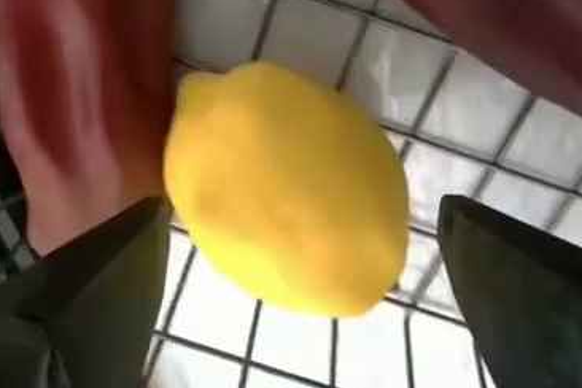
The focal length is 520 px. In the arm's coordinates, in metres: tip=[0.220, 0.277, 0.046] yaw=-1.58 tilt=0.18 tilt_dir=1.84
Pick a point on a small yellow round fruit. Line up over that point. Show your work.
Small yellow round fruit: at (280, 169)
Going straight down, the gripper lands at: (308, 198)
Error right in the picture ~ -0.006 m
Error up in the picture ~ 0.006 m
Picture right, in the arm's axes = (cos(yaw), sin(yaw)) = (cos(-1.58), sin(-1.58)) = (-0.009, -1.000)
Picture up, in the arm's axes = (-sin(yaw), cos(yaw)) = (1.000, -0.009)
Move = error right * picture right + error up * picture up = -0.006 * (-0.009, -1.000) + 0.006 * (1.000, -0.009) = (0.006, 0.006) m
Goal = tip + move = (0.220, 0.277) + (0.006, 0.006) = (0.226, 0.283) m
Distance to move = sqrt(0.006**2 + 0.006**2) = 0.008 m
Lined up before the move (within 0.02 m)? 0.008 < 0.02, so yes
